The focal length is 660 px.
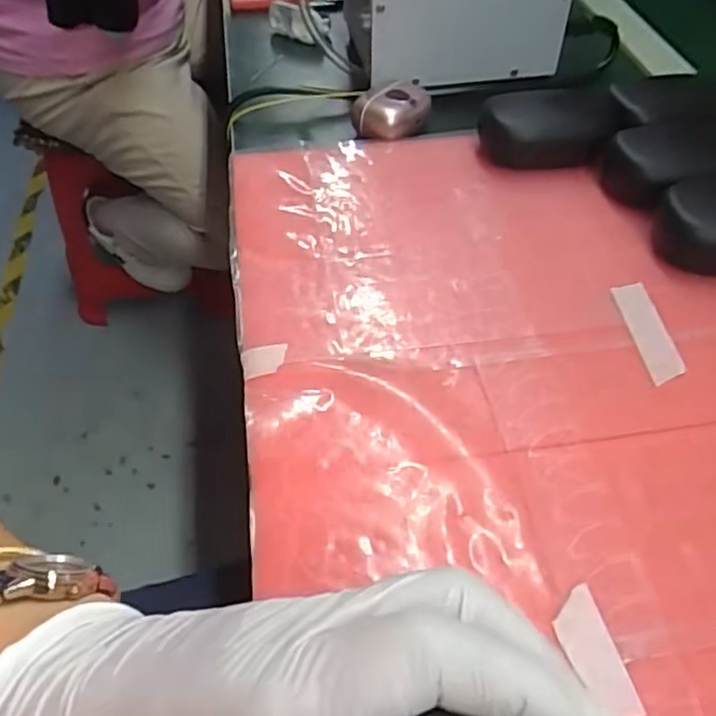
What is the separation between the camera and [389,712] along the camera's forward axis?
0.415 ft

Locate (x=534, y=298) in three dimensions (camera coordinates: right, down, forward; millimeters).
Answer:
(98, -33, 365)

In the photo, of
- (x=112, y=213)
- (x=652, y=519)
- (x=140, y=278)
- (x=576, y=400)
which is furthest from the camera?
(x=140, y=278)

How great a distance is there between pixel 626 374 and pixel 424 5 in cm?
30.4

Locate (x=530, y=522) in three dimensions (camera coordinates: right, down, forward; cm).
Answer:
(7.3, 7.0, 28.0)

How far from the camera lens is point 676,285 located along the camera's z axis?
376 millimetres

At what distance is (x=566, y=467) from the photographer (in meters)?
0.296

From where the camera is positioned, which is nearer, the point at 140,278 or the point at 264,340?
the point at 264,340

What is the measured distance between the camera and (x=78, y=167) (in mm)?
1234

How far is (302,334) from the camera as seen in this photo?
13.81 inches

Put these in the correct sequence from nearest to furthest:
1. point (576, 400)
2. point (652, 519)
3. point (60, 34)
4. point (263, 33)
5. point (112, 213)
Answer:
point (652, 519) → point (576, 400) → point (263, 33) → point (60, 34) → point (112, 213)

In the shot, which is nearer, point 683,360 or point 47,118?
point 683,360

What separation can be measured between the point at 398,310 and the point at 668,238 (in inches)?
6.57

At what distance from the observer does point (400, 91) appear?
475 mm

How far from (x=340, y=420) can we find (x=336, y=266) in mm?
107

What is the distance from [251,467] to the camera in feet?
0.999

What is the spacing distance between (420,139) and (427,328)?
183 millimetres

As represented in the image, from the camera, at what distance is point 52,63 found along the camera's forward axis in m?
0.904

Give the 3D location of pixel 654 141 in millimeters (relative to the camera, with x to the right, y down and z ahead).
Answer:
(185, -135, 412)

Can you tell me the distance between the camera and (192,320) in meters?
1.208

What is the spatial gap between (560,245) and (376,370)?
146 millimetres

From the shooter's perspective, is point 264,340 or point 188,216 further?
point 188,216

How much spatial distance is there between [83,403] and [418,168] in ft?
3.497
